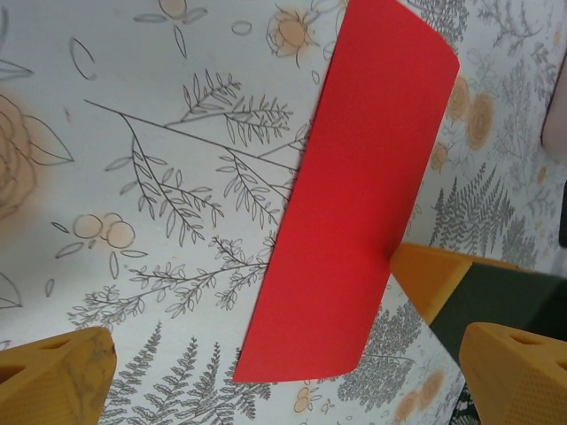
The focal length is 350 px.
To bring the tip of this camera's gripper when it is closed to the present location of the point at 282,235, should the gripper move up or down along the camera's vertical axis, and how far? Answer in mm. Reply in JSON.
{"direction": "up", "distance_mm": 25}

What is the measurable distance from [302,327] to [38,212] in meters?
0.132

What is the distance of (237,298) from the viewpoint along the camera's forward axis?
15.5 centimetres

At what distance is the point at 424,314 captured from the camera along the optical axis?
16.2 cm

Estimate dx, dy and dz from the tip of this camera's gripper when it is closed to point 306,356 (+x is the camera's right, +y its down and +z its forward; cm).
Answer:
(1.3, 4.5, 10.0)

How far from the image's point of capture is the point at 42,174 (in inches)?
3.93

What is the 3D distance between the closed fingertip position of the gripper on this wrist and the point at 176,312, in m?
0.062

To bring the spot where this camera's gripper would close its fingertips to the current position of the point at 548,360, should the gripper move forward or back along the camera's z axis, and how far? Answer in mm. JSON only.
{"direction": "back", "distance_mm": 25}

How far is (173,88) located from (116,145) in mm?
27

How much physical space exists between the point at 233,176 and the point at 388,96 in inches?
3.94

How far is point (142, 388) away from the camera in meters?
0.136

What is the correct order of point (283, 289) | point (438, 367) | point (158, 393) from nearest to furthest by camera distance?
point (158, 393), point (283, 289), point (438, 367)

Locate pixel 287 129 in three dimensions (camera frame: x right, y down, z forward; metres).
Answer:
(0.003, -0.036, 0.150)

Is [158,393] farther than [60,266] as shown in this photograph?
Yes

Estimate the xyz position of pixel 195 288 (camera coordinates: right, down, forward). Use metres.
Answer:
(-0.034, 0.030, 0.140)

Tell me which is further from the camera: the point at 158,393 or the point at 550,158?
the point at 550,158

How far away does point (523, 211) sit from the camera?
359mm

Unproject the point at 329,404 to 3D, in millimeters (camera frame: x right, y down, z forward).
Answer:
(31, 122, 220)

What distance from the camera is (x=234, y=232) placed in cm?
14.6

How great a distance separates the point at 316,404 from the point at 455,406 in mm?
252

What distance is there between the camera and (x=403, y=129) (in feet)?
0.647

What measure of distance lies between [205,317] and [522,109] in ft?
1.025

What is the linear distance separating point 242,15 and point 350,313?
0.165 metres

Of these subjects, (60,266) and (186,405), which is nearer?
(60,266)

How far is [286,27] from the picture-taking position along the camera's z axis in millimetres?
137

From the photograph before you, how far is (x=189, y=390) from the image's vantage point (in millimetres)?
150

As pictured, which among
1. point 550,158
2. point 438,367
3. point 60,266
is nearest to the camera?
point 60,266
